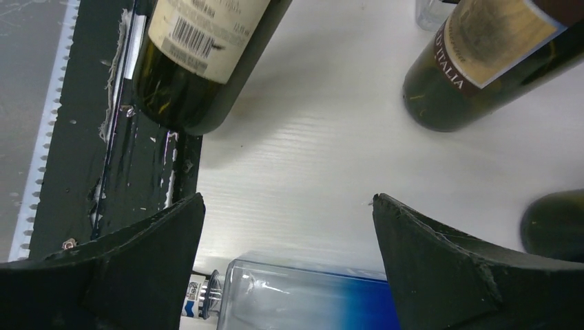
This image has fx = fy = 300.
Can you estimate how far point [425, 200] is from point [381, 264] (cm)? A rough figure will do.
7 cm

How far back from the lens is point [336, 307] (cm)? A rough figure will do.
24 cm

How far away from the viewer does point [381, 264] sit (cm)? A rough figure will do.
25 cm

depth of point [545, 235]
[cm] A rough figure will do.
23 cm

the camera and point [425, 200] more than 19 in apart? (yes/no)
no

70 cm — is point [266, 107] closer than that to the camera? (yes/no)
yes

